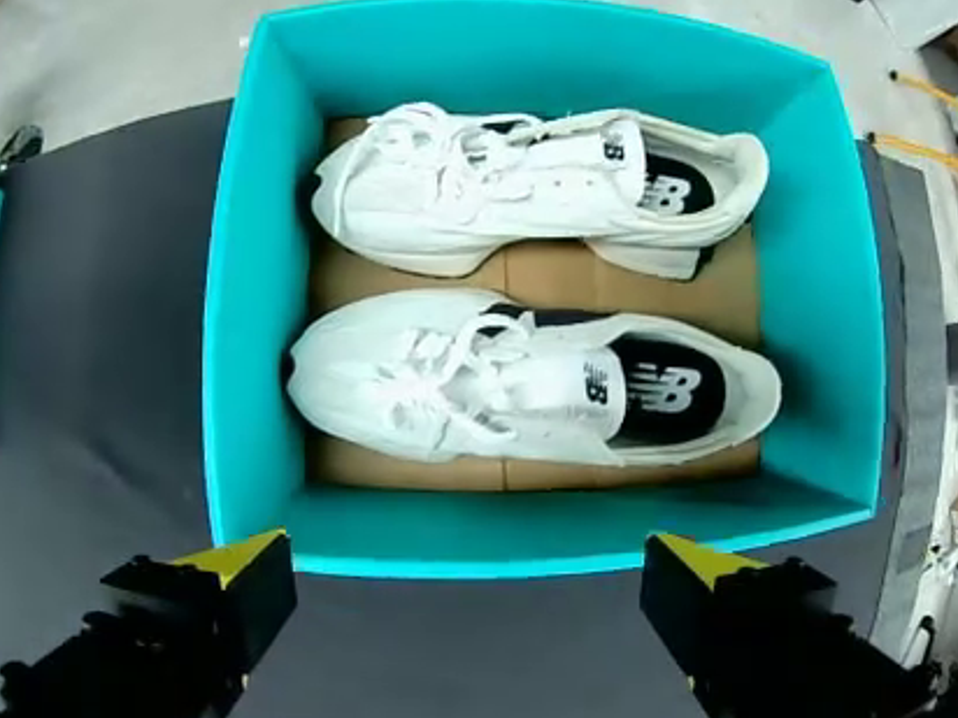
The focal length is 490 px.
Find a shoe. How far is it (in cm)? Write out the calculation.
Position in the image: (452, 372)
Endpoints: (533, 459), (536, 312)
Apparent size = sqrt((536 - 533)**2 + (459 - 312)**2) = 147 px
Physical size ~ 7.7 cm
Depth = focal length * physical size / apparent size = 490 * 7.7 / 147 = 25.7 cm
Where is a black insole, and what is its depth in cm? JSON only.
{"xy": [675, 382], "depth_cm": 29.2}
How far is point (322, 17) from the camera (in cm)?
21.7
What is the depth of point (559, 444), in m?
0.246
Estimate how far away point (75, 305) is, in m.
0.343
